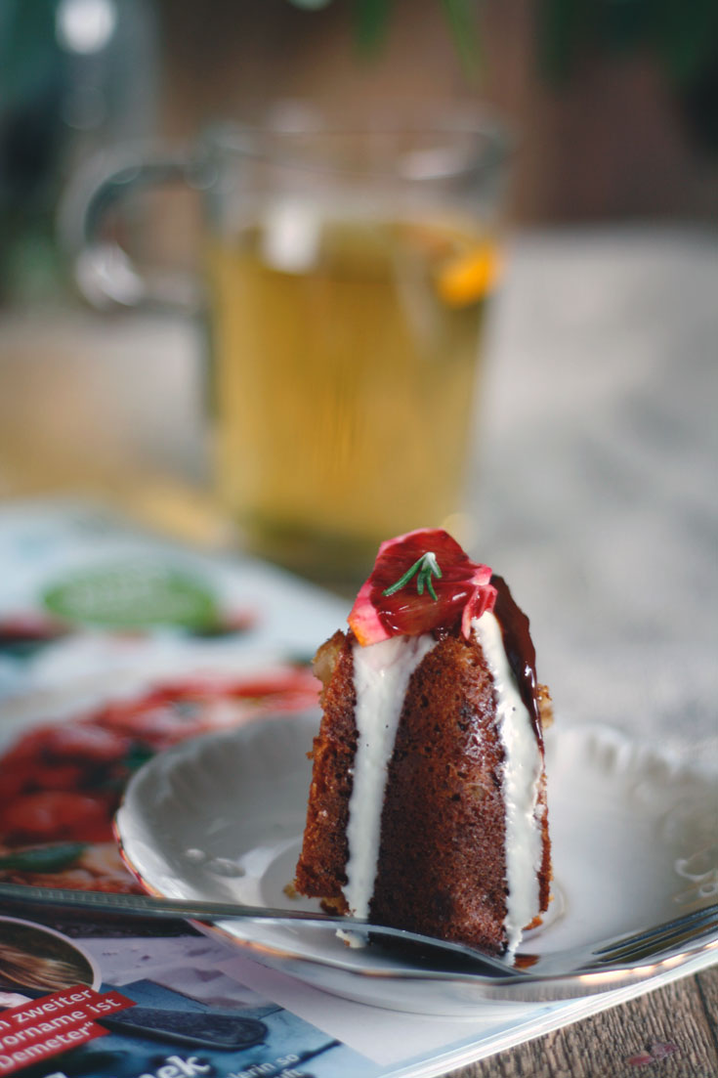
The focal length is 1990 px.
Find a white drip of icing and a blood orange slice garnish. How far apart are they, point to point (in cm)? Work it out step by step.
White drip of icing: at (517, 783), depth ≈ 35.0 cm
Blood orange slice garnish: at (420, 588), depth ≈ 35.2 cm
Offset in the image plane ≈ 3.8 cm
Depth offset = 35.2 - 35.0 = 0.2 cm
Straight-line distance = √(offset in the image plane² + depth offset²) = √(3.8² + 0.2²) = 3.8 cm
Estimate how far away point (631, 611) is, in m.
0.530
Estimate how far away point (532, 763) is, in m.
0.351
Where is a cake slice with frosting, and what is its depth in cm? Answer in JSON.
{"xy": [431, 754], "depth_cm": 35.1}
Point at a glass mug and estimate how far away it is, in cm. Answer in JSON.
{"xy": [333, 323], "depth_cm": 51.0}
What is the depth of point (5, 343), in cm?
74.5
